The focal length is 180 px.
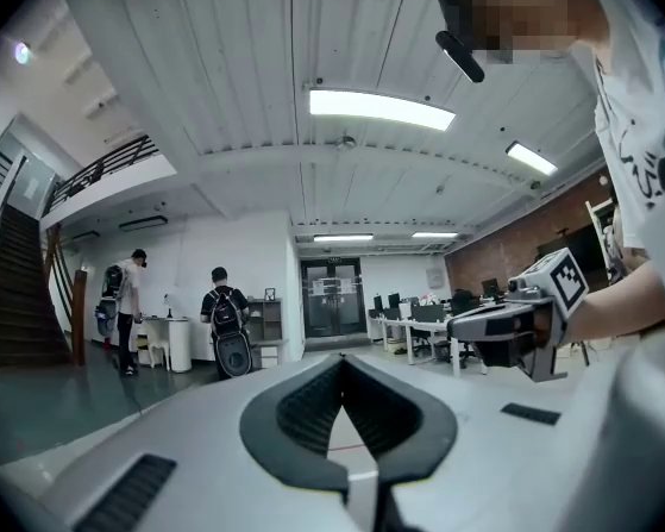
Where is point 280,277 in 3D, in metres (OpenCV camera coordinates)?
(-0.822, 0.186, 2.763)

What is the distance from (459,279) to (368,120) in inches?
190.88

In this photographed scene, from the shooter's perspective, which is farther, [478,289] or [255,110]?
[478,289]

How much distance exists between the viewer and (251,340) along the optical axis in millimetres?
2370

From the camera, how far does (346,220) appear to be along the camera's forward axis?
12.319ft

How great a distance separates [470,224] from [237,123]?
5.316m

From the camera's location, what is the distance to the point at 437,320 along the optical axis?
2115 millimetres

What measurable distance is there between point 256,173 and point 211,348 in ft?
8.806

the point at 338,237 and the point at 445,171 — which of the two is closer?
the point at 445,171

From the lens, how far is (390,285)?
462.6 cm

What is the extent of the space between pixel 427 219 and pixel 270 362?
418.5 cm

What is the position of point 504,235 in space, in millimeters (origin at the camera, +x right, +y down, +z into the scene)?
(4233, -780, 3337)

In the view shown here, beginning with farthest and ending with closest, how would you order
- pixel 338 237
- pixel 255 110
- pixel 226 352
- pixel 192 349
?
pixel 338 237 > pixel 192 349 > pixel 226 352 > pixel 255 110

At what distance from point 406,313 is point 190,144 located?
4.026 meters

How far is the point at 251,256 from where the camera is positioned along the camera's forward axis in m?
2.785

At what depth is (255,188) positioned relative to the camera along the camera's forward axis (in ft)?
8.241

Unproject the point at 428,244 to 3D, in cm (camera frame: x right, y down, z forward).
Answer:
(262.3, -59.2, 451.0)

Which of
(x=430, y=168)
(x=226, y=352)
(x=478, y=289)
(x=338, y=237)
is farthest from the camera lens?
(x=478, y=289)

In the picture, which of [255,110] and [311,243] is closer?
[255,110]

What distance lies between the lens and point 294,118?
1.514 meters

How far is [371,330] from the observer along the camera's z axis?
4662mm

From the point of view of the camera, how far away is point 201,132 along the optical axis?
144.2 cm

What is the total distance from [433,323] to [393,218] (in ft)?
7.932
